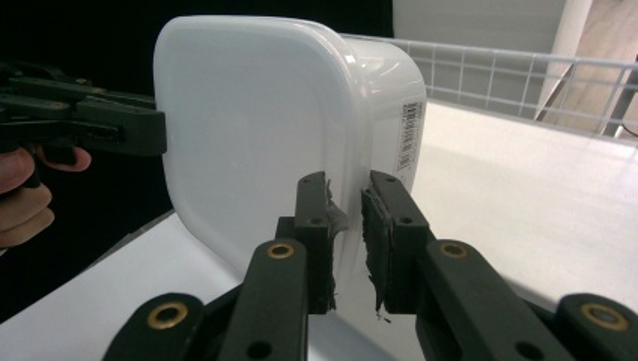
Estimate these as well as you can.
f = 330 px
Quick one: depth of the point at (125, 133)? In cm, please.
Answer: 17.6
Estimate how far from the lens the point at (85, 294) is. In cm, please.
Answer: 44.9
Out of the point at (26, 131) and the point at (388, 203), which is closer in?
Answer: point at (388, 203)
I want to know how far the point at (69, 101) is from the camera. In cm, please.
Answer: 19.4
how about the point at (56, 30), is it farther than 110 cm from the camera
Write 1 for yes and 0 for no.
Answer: 0
